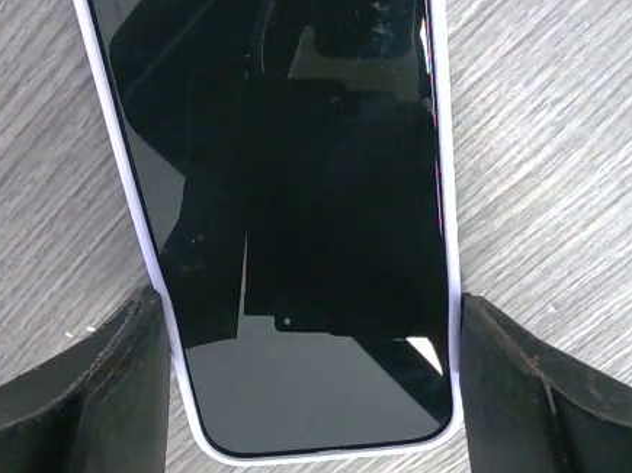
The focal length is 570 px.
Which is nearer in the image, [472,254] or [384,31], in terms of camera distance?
[384,31]

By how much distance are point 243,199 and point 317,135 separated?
2.3cm

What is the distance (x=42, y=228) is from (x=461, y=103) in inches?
4.31

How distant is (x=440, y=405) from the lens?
6.11 inches

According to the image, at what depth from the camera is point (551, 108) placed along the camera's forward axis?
13.4 cm

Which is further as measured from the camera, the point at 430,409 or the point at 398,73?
the point at 430,409

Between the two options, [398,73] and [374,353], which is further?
[374,353]

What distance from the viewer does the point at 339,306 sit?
0.477 ft

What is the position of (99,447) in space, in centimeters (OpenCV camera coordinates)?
(-3.1, 3.0, 8.3)

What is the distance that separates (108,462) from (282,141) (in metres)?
0.075

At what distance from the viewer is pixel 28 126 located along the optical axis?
138 mm

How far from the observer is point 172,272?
143 mm

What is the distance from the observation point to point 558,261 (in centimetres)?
14.9

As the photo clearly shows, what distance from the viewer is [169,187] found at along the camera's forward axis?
0.135 metres

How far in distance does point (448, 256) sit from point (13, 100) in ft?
0.362

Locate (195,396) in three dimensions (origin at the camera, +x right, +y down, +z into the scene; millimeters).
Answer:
(-33, 44, 158)

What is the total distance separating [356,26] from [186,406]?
10.9 centimetres

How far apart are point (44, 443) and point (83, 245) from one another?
0.088 metres

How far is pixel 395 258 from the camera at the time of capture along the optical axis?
14.0 centimetres

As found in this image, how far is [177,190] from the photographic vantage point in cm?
13.5

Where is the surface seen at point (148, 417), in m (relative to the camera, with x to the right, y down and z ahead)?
(-0.030, 0.033, 0.104)
